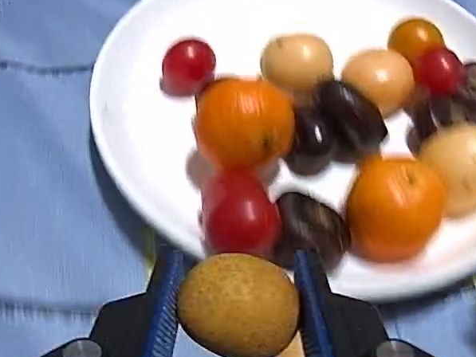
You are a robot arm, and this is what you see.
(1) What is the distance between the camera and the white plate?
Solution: 13.2 inches.
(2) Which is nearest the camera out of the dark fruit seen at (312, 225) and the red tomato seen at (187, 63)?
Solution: The dark fruit.
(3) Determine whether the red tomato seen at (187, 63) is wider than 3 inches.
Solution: No.
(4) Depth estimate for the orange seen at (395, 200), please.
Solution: 7.7 inches.
